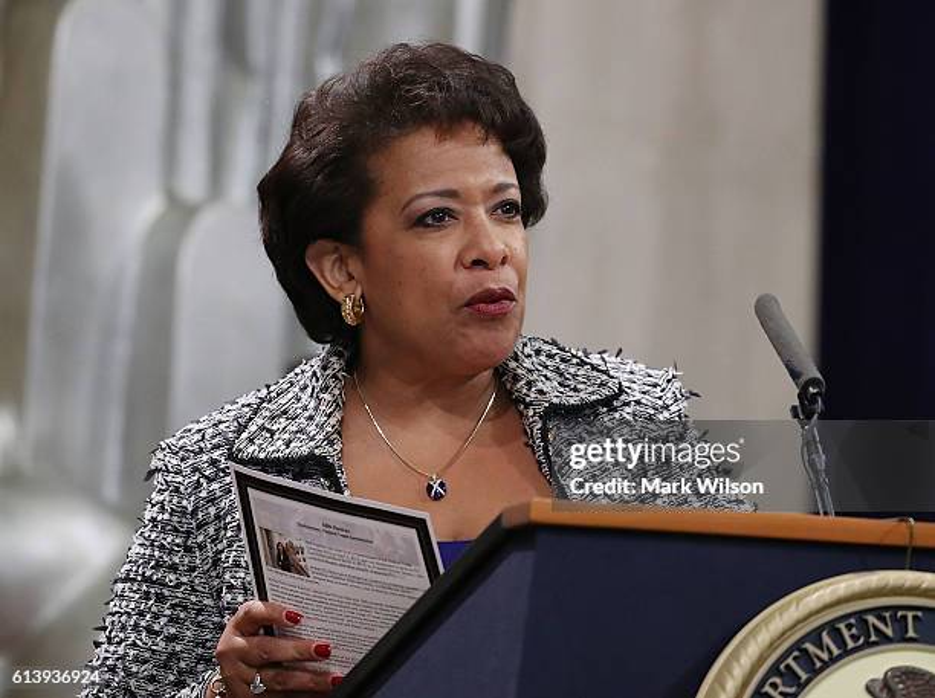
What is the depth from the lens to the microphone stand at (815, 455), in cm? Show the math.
Edges: (808, 379), (821, 515)
Physical size parallel to the image plane ~ 9.1 cm
Apparent size = sqrt((821 - 808)**2 + (515 - 379)**2) = 137 px
Focal length ~ 7350 px
Depth = focal length * physical size / apparent size = 7350 * 9.1 / 137 = 488.2 cm
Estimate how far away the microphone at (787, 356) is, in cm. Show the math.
Edges: (768, 293), (816, 417)
Physical size parallel to the image plane ~ 9.1 cm
Apparent size = sqrt((816 - 768)**2 + (417 - 293)**2) = 133 px
Depth = focal length * physical size / apparent size = 7350 * 9.1 / 133 = 502.9 cm
